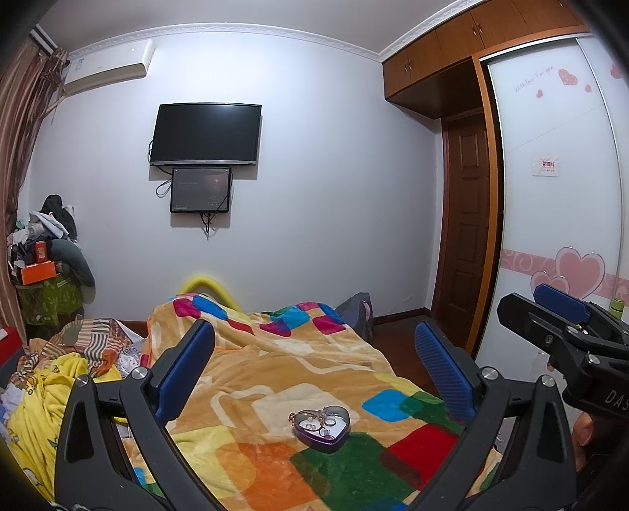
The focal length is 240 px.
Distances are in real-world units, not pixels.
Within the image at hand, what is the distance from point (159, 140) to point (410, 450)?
1.793 metres

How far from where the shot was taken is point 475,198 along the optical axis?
5.469ft

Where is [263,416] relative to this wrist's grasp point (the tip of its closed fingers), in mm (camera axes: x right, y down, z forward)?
(-100, 279, 251)

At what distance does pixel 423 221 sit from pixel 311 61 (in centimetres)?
171.3

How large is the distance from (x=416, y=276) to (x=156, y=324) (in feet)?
6.925

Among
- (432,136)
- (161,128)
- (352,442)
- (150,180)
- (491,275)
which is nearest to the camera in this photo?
(352,442)

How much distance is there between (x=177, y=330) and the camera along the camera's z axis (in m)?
0.663

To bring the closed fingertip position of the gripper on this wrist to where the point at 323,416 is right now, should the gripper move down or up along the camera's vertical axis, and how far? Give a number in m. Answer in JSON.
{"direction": "down", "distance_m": 0.264}

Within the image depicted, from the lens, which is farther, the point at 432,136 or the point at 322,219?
the point at 432,136

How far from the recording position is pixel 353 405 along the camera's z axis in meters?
0.426

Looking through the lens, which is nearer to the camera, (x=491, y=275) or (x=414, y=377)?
(x=491, y=275)

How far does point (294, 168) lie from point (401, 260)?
3.980 ft

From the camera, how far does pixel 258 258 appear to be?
161.4 centimetres

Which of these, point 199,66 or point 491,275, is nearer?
point 491,275

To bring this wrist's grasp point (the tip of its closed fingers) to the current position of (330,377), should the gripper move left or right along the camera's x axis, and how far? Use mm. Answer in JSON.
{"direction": "right", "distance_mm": 37}

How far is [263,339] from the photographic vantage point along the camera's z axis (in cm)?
79.8

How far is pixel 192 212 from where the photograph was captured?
1354 mm

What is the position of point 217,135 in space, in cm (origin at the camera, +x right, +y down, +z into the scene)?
(-61.5, -74.8, 131.2)

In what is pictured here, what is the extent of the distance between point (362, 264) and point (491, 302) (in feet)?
3.506

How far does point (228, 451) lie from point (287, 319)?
71.6cm

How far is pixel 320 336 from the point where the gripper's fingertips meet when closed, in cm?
80.7

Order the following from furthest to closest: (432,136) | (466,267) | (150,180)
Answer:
(432,136), (466,267), (150,180)

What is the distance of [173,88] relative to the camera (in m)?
1.179

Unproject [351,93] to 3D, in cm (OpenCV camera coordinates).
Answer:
(29.2, -129.5, 163.5)

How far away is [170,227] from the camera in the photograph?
1.369 metres

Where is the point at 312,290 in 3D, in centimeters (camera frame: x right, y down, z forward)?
(-1.9, 27.5, 179.7)

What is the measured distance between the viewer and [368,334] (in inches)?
65.11
